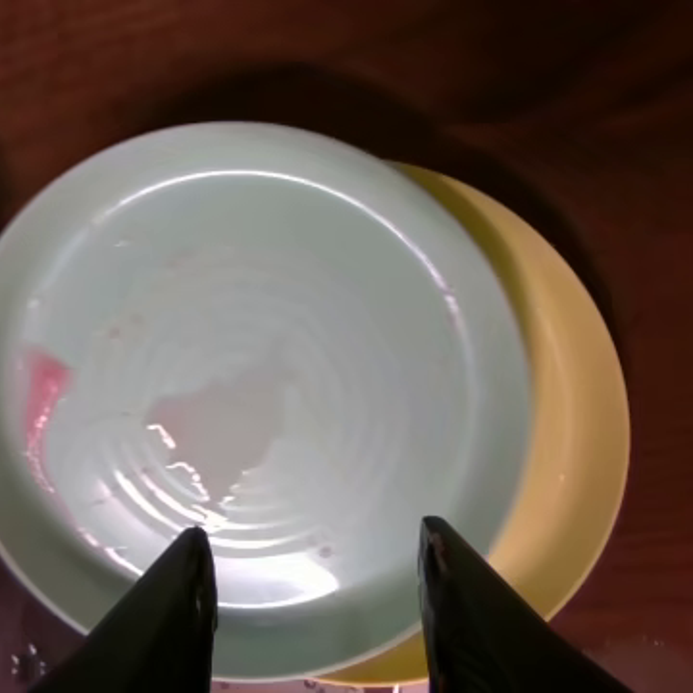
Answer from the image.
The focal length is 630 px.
Determine if the end effector, advanced 23 cm along its pointing direction, would still be short of the yellow plate @ (578, 434).

No

How far to the side of the end effector does the yellow plate @ (578, 434) lie? [centimeters]

9 cm to the right

